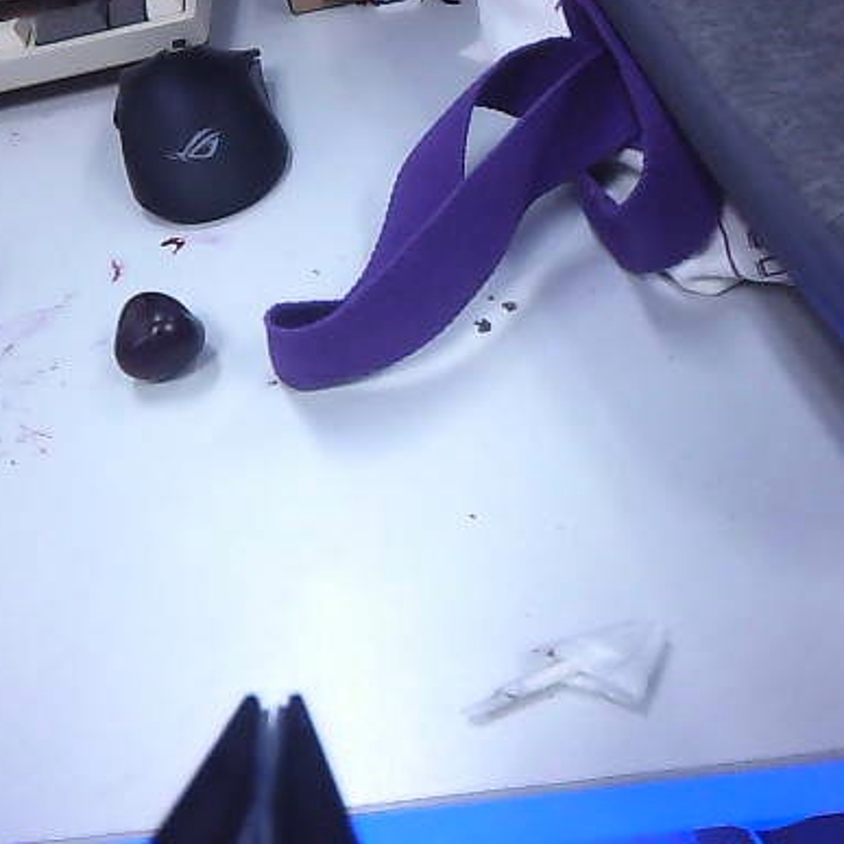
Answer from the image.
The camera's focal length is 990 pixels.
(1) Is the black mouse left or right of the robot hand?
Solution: left
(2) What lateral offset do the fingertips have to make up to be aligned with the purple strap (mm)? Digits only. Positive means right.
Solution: 34
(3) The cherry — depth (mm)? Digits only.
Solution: 312
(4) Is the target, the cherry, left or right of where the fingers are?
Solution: left
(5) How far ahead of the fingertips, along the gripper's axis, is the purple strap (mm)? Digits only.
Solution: 203
